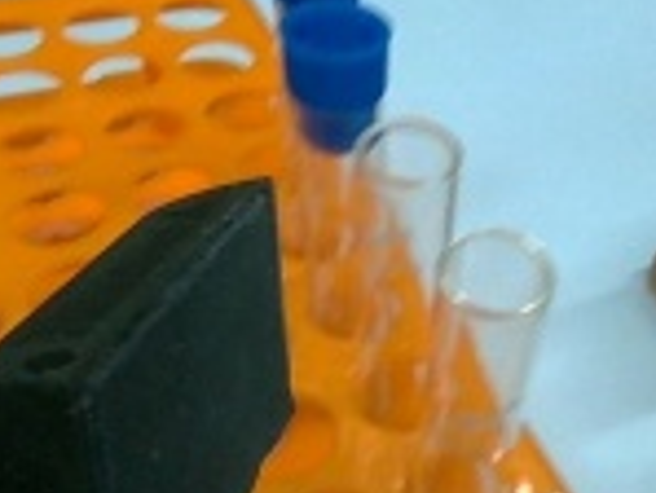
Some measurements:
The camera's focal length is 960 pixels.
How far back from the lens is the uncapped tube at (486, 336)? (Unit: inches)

4.7 in

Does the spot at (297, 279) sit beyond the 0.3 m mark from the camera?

nope

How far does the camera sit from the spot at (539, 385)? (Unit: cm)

23.6 cm

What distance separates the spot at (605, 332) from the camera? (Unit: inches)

9.8 in

